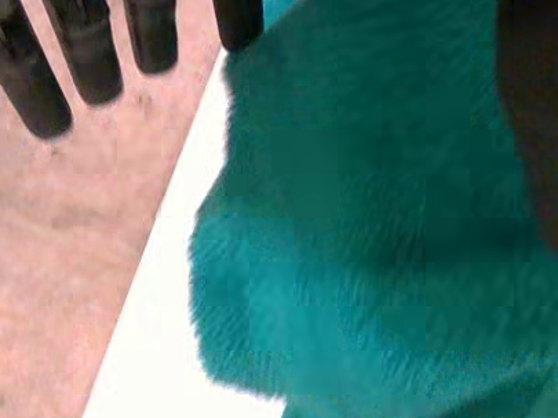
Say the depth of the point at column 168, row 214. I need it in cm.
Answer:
68.6 cm
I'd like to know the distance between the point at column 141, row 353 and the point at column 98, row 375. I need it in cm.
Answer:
14.9 cm
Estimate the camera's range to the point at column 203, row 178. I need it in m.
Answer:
0.621 m
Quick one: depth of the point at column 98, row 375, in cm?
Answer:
66.8 cm
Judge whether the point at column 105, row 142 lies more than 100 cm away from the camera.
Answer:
no
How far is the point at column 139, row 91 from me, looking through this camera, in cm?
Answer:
73.8 cm
